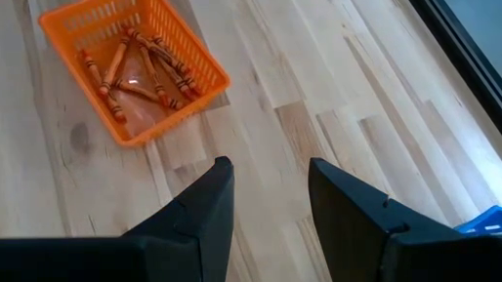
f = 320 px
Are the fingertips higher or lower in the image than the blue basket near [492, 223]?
In the image, the fingertips appear higher than the blue basket near [492, 223].

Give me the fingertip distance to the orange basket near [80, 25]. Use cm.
Distance is 29.0 cm.

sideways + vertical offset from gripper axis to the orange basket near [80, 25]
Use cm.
Shift 17.6 cm left and 3.1 cm up.

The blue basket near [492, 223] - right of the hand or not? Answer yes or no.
yes

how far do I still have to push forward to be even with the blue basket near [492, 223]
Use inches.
Approximately 5.6 in.

